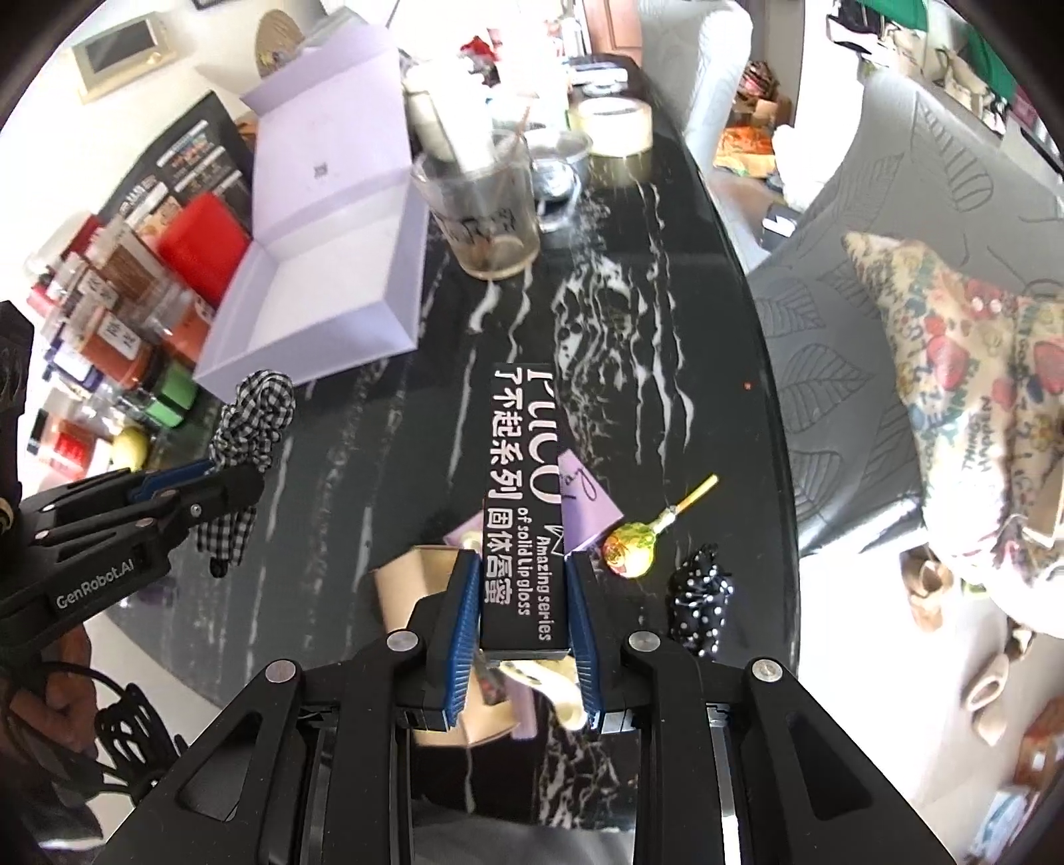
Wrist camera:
The physical width of the long black lip-gloss carton at pixel (x=523, y=602) comes out to 1.0 inches.
